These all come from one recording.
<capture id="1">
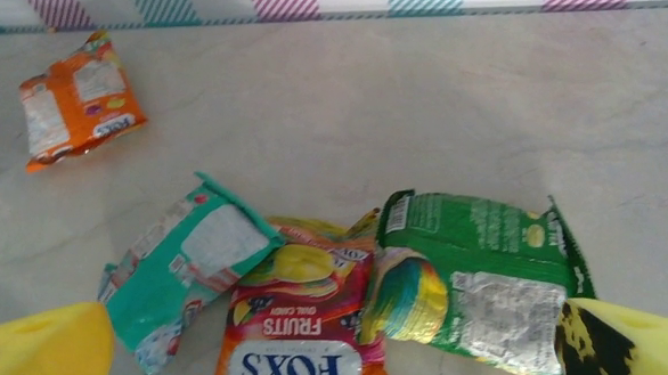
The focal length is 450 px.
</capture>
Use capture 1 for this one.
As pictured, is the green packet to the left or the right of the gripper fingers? Right.
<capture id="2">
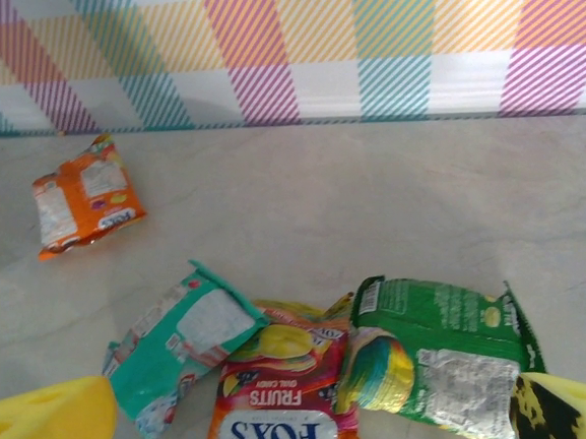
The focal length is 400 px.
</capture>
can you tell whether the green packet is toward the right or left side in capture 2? Right.
